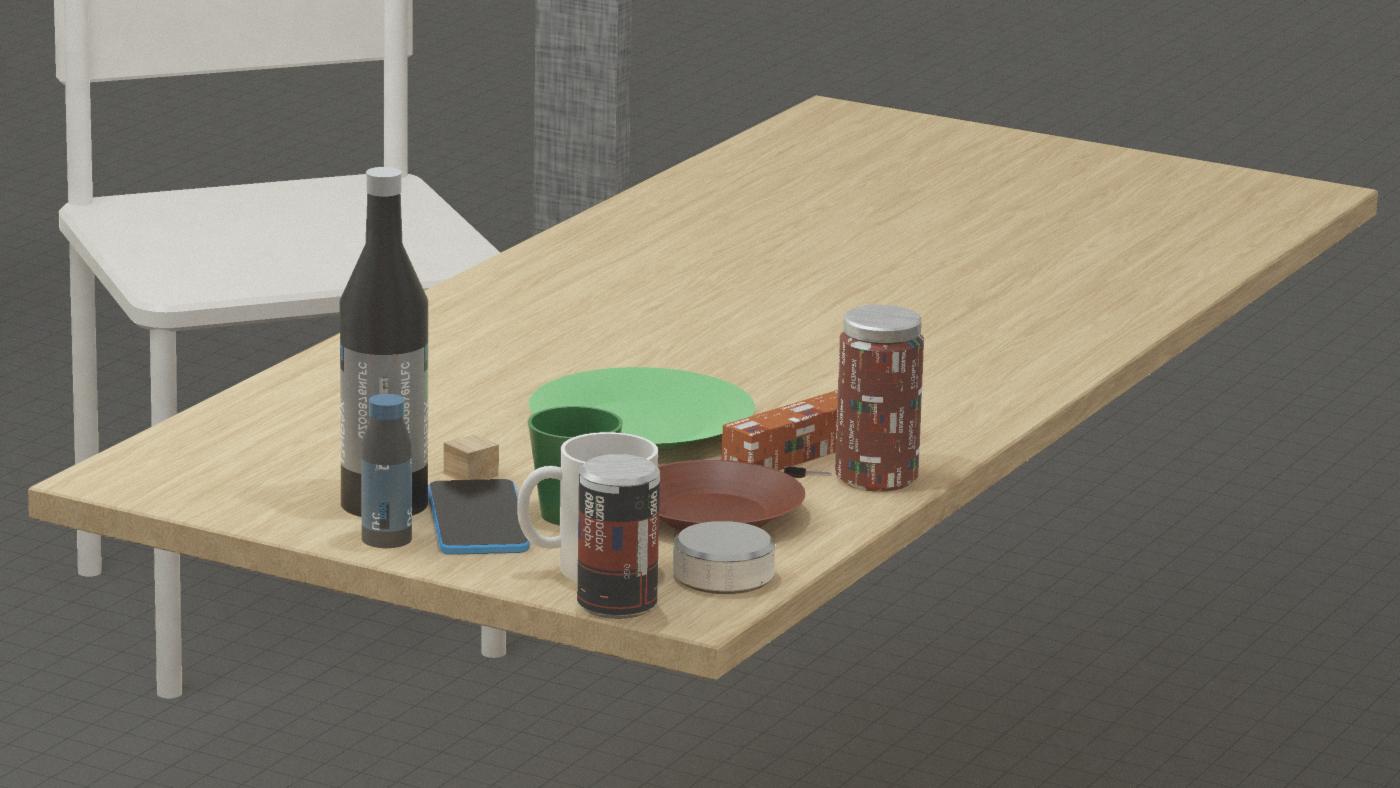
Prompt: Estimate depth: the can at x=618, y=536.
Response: 366 centimetres

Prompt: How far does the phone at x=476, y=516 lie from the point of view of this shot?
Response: 387 centimetres

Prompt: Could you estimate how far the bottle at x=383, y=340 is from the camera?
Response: 383 centimetres

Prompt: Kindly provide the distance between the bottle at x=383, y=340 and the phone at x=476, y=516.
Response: 17 centimetres

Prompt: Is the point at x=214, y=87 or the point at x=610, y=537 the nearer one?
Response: the point at x=610, y=537

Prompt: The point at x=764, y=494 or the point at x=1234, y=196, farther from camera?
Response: the point at x=1234, y=196

